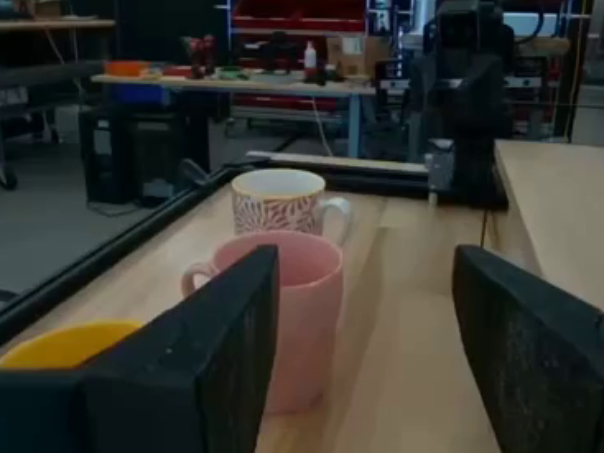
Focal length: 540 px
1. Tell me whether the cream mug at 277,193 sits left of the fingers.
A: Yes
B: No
A
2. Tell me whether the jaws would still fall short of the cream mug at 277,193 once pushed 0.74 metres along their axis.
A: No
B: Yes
A
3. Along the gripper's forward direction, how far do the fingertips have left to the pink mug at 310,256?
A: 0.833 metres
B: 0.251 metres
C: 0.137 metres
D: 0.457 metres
B
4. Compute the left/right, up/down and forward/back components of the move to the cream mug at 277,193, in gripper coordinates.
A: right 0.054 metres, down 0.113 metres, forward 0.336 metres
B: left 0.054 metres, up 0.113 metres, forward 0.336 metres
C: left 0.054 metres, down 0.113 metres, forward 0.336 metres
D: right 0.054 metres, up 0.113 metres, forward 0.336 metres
C
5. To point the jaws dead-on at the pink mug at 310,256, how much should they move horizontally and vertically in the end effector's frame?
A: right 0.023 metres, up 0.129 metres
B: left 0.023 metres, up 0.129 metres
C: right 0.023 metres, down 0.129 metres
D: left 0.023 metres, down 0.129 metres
D
